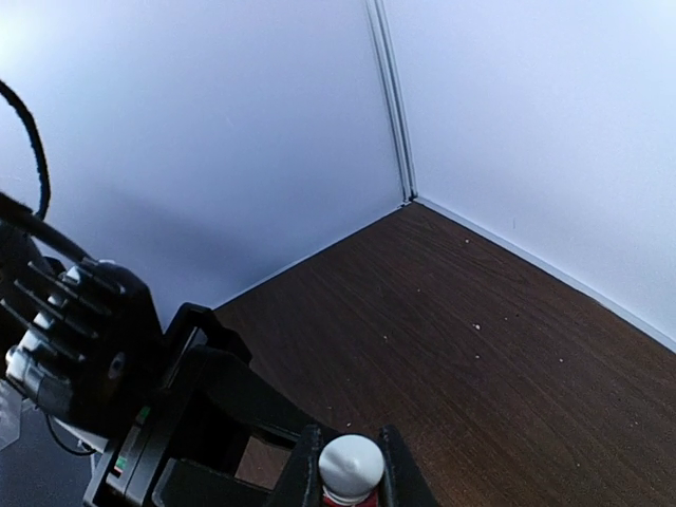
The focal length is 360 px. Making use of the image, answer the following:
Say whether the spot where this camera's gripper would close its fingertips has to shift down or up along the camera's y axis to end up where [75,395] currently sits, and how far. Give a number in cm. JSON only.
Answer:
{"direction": "up", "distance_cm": 2.7}

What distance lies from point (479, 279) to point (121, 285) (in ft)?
1.941

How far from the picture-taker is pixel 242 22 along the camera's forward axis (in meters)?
0.529

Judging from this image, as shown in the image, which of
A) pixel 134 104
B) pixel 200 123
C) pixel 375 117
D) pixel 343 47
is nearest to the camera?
pixel 134 104

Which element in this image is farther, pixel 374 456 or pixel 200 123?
pixel 200 123

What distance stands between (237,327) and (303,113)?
42.8cm

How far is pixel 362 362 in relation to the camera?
508 mm

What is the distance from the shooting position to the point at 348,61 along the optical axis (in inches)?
26.18

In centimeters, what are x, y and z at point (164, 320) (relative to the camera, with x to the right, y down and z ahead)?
(-37.9, 14.7, 68.8)

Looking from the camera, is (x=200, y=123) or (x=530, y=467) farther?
(x=200, y=123)

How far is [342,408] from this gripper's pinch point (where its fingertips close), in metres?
0.395

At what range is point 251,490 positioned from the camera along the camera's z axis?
9.9 cm

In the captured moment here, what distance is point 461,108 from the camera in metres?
0.606

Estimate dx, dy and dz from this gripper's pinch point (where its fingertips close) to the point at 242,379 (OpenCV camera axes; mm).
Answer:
(-39, -6, 33)

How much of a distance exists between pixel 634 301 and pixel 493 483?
0.361 meters

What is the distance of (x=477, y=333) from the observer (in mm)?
498

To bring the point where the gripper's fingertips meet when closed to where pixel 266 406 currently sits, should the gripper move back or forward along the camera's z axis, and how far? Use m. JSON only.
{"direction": "forward", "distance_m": 0.028}

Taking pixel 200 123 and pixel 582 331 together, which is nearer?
pixel 582 331

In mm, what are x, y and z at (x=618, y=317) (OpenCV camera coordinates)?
(428, 103, 436)

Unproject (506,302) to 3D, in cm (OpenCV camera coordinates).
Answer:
(26.1, 8.2, 52.9)

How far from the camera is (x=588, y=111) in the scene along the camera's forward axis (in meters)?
0.387

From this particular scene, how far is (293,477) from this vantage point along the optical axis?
65mm

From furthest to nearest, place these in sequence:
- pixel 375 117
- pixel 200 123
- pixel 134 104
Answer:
pixel 375 117
pixel 200 123
pixel 134 104

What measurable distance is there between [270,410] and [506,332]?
0.456m

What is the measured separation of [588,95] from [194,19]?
0.623m

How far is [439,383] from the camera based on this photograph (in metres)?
0.449

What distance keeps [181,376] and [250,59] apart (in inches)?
23.81
